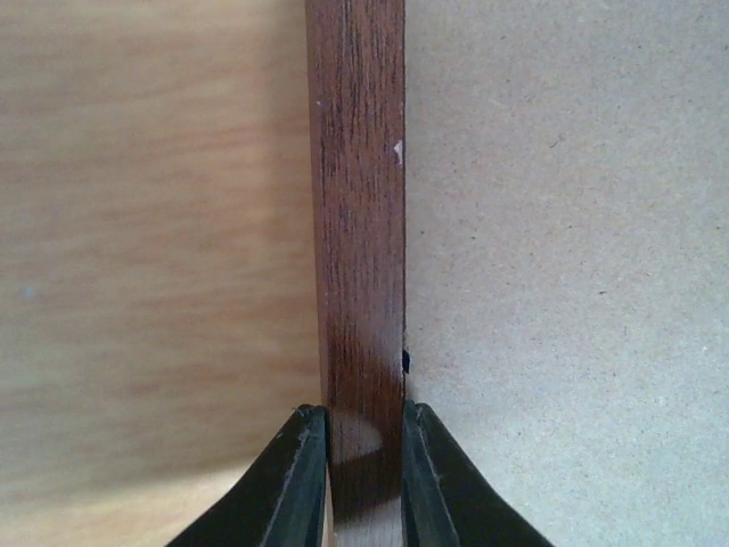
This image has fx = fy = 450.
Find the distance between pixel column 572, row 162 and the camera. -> That's 9.3 centimeters.
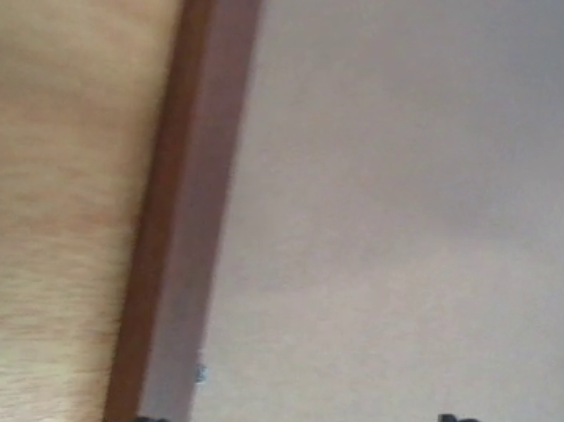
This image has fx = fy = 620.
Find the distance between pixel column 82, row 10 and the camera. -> That's 14.3 centimeters.
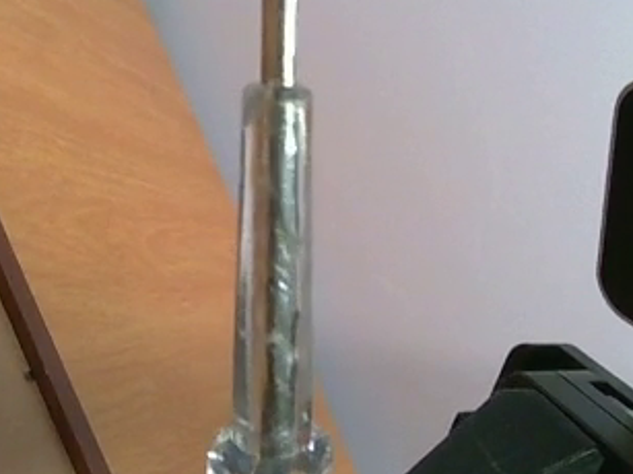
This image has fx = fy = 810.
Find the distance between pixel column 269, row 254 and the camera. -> That's 8.1 centimeters.
